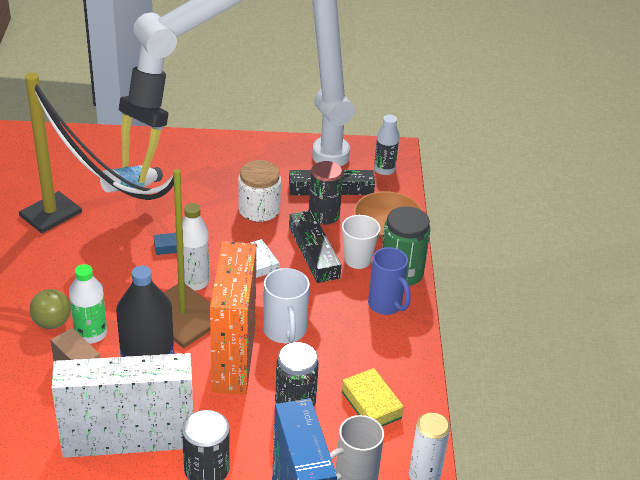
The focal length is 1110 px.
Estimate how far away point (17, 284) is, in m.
2.135
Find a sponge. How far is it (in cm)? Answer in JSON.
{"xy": [372, 397], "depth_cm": 192.2}
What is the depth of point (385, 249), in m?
2.097
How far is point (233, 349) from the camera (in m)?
1.880
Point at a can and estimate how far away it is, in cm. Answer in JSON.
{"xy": [206, 446], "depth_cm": 173.2}
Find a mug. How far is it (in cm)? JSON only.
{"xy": [285, 312], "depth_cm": 200.2}
